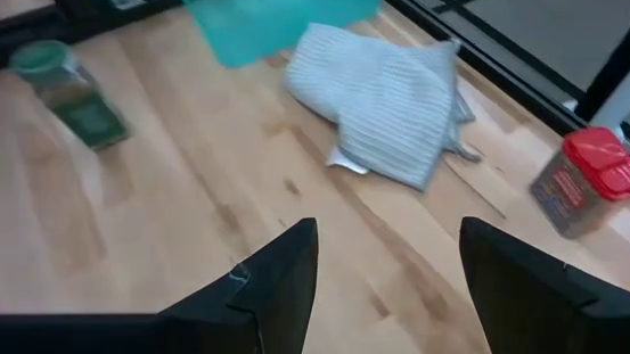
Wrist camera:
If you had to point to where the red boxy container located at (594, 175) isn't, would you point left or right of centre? Left.
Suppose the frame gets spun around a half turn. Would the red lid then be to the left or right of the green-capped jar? Left.
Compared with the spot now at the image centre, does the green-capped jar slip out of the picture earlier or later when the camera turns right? Earlier.
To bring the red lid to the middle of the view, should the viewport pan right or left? Right.
